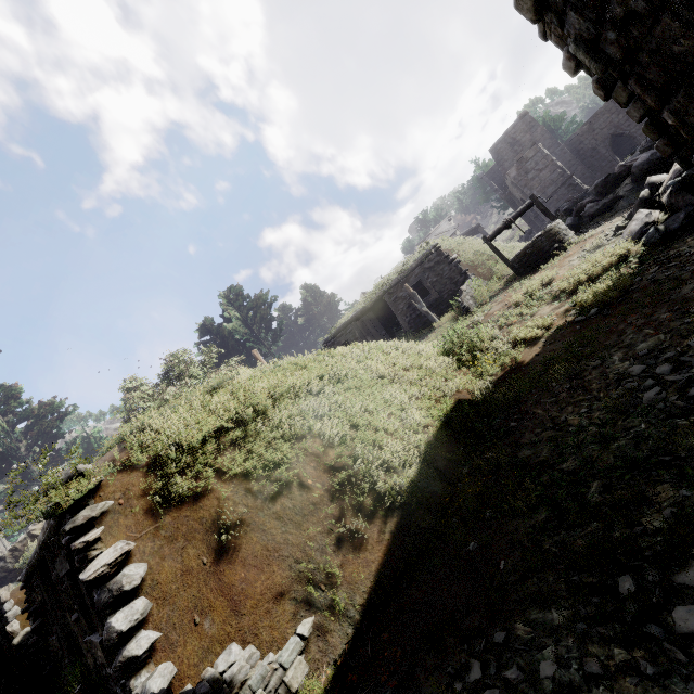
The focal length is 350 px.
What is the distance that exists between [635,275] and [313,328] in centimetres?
5257

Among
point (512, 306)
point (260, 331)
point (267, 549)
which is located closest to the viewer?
point (267, 549)

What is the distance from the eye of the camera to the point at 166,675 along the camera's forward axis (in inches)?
116

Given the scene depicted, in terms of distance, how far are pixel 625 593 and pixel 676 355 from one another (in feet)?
10.0

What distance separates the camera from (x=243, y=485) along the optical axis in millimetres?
4266

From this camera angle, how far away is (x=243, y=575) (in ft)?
11.9

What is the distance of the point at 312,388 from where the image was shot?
19.3 feet

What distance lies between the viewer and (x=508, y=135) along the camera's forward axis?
3219 centimetres

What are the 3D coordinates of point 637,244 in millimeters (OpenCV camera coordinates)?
(6008, -2123, 7188)

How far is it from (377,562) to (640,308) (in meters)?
5.17

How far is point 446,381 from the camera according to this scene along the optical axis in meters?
7.12

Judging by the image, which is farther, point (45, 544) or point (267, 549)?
point (45, 544)

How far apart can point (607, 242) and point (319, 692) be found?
10559 millimetres

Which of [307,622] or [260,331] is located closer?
[307,622]

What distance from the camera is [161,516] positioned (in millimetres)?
3781

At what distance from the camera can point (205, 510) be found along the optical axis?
12.9ft

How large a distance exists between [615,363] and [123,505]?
614 centimetres

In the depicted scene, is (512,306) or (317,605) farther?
(512,306)

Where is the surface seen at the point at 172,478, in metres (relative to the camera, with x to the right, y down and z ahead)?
(-1.99, 1.51, 3.97)

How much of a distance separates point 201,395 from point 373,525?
10.4 feet

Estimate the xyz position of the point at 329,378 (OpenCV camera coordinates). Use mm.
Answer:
(-332, 594, 6441)

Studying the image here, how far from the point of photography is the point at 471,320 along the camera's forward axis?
1052 centimetres

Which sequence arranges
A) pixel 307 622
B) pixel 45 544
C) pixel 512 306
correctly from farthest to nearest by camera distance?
pixel 512 306
pixel 45 544
pixel 307 622
